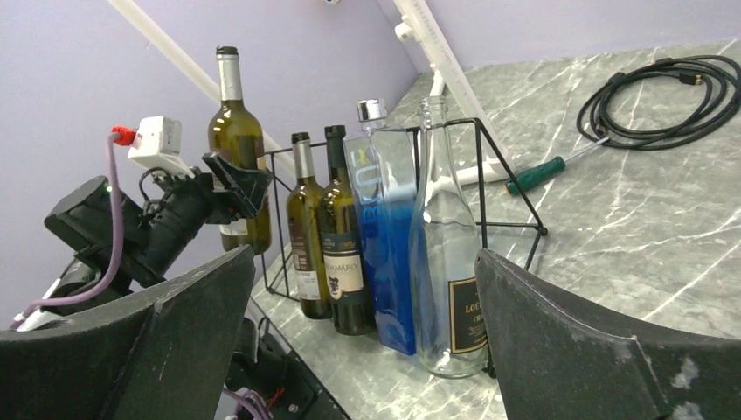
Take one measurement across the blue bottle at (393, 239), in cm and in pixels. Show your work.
Real size ≈ 31.0 cm
Endpoints: (370, 100), (412, 354)
Size in the image = √((412 − 370)² + (354 − 100)²) = 257 px
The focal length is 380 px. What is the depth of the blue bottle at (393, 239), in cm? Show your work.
Depth = focal length × real size ÷ size in the image = 380 × 31.0 ÷ 257 = 45.8 cm
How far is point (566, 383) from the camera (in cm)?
7.6
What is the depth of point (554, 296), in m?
0.10
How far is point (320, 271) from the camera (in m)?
0.58
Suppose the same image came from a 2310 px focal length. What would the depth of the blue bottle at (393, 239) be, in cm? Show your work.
Depth = focal length × real size ÷ size in the image = 2310 × 31.0 ÷ 257 = 278.6 cm
